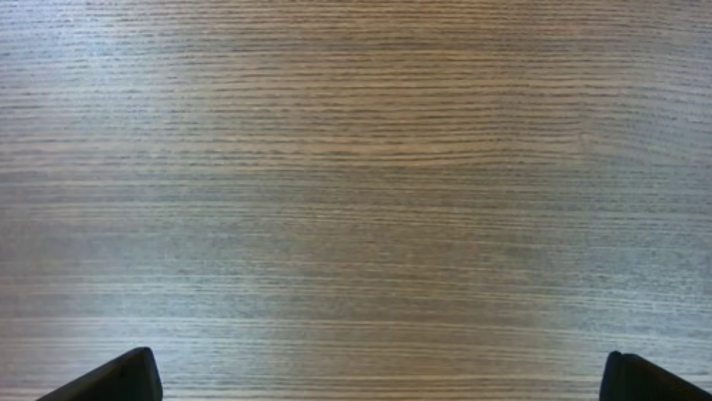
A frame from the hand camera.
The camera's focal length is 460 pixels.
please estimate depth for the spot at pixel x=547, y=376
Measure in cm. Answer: 24.4 cm from the camera.
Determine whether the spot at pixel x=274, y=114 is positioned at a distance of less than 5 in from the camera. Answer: no
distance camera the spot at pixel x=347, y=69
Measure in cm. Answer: It's 20.5 cm away.
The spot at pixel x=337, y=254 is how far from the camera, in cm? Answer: Somewhere near 23.1 cm.
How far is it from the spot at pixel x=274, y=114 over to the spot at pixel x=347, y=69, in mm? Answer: Just about 39 mm.
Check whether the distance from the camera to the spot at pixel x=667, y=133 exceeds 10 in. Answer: no
